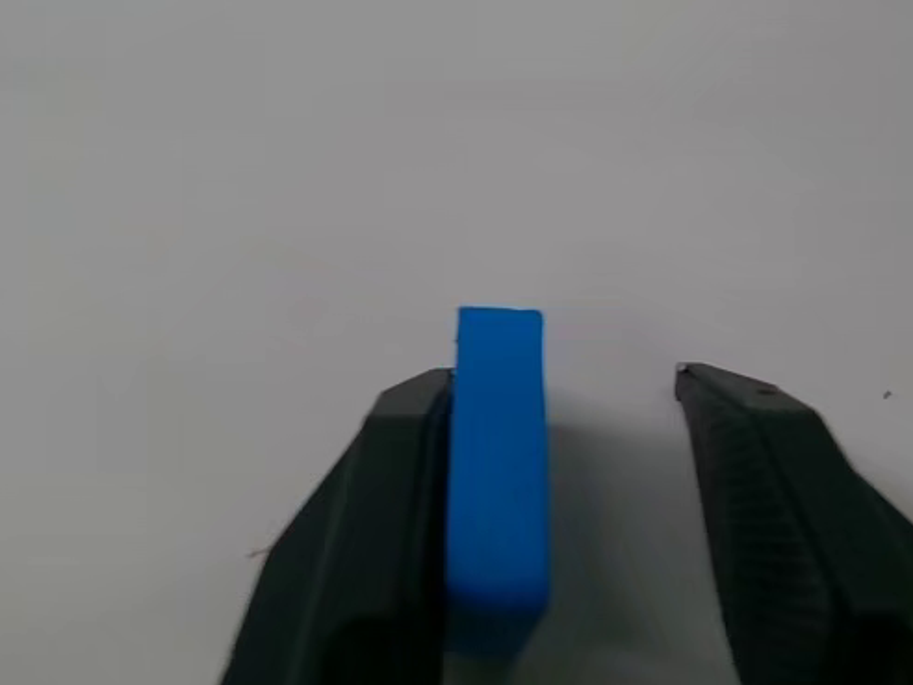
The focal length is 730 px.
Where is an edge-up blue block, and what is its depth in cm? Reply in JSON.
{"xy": [498, 474], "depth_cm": 7.5}
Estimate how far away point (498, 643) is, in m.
0.08
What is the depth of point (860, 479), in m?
0.07
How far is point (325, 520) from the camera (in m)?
0.07
